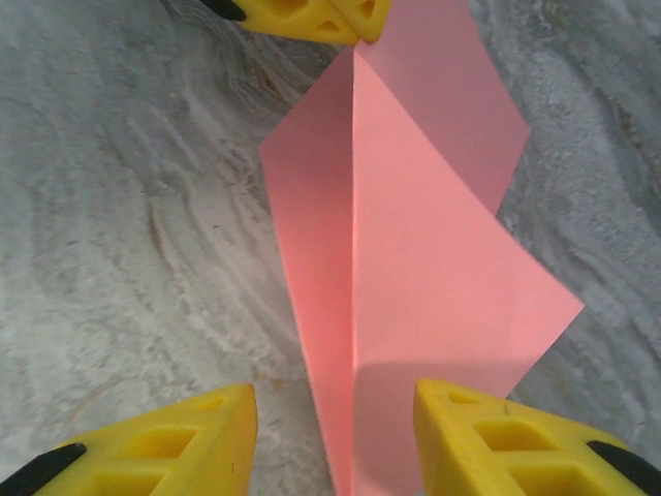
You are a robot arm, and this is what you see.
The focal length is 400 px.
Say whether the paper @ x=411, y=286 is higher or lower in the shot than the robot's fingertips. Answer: Higher.
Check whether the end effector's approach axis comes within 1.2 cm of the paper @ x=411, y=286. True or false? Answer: False.
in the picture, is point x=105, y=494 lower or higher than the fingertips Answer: Lower.
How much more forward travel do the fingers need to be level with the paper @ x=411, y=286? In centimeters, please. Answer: Approx. 3.0 cm.
